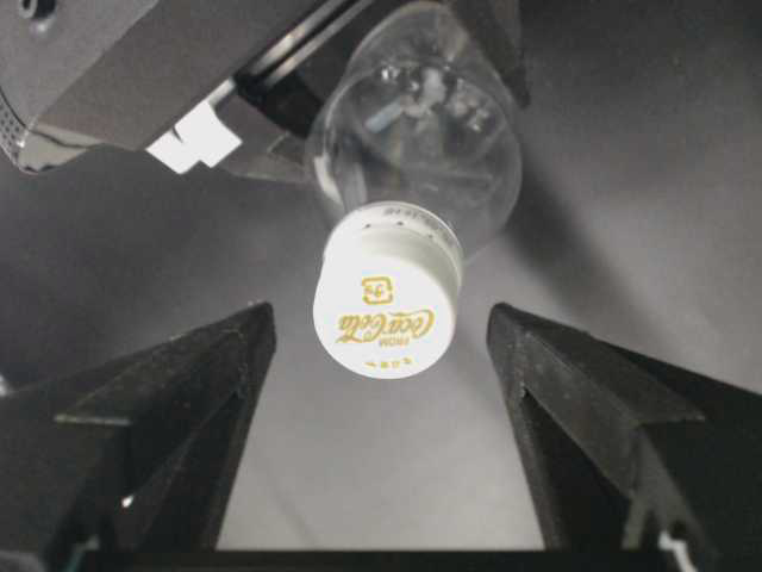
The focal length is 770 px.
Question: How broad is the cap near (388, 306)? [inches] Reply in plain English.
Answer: The estimated width of the cap near (388, 306) is 1.2 in.

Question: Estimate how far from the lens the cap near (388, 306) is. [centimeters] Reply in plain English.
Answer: In camera coordinates, the cap near (388, 306) has a depth of 16.4 cm.

